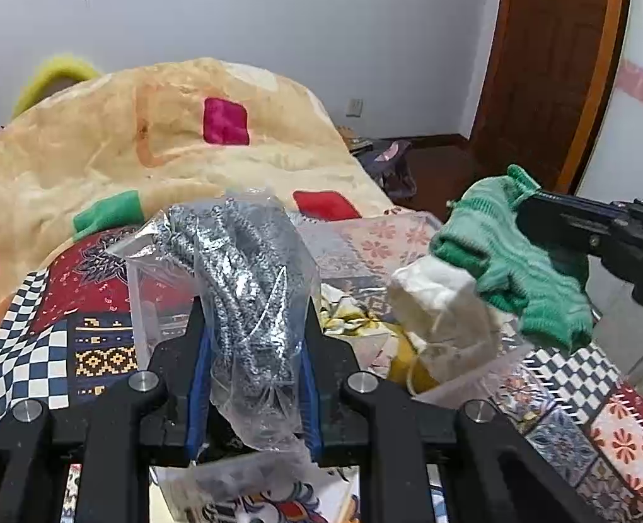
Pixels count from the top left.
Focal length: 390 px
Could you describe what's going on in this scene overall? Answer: A black gripper in the foreground holds a gray, speckled item in clear plastic wrapping above a colorful patchwork-patterned surface, while another black gripper on the right holds a green knitted item. A clear plastic container with some fabric items sits beneath them. Behind are a rumpled yellowish blanket, a pale wall and a dark brown door.
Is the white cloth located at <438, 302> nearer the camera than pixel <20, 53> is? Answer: yes
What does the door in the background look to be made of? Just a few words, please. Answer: Dark brown wood
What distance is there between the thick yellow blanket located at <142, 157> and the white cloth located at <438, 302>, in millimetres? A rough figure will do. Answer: 503 millimetres
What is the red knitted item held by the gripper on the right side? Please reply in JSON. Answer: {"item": "knitted fabric item, possibly a glove or sock", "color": "green", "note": "It is green, not red."}
